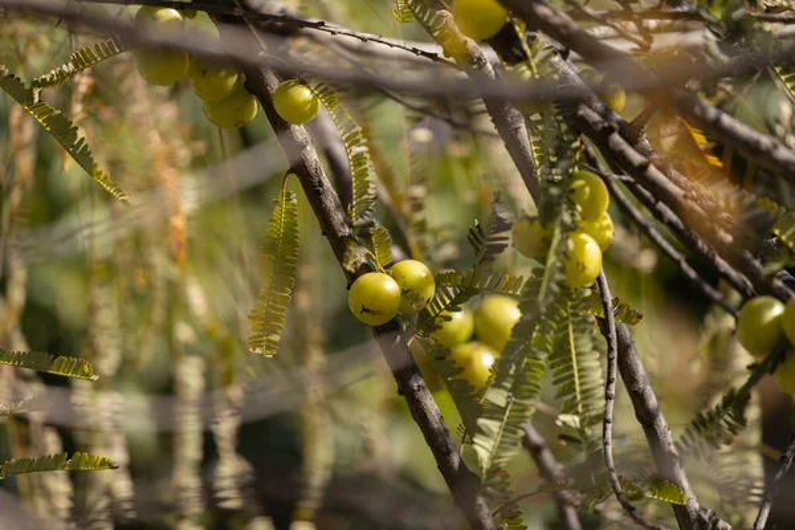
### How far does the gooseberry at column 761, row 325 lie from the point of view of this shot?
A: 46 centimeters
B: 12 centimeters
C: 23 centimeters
A

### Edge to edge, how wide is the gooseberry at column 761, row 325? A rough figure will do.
2 centimeters

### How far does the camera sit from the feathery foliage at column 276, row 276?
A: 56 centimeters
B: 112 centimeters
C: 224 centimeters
A

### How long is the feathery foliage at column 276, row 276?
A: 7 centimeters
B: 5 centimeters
A

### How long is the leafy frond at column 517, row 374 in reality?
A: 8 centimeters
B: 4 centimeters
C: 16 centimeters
A

